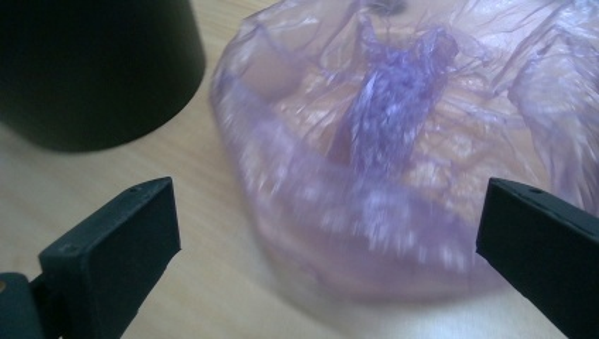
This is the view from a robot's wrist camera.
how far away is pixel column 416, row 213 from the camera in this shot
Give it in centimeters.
roughly 21.1 centimeters

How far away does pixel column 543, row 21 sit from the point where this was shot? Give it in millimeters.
roughly 326 millimeters

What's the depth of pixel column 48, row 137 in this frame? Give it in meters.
roughly 0.245 meters

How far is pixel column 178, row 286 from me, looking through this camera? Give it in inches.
roughly 8.1 inches

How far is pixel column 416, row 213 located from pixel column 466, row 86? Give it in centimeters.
roughly 14.5 centimeters

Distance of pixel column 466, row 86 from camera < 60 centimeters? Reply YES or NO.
YES

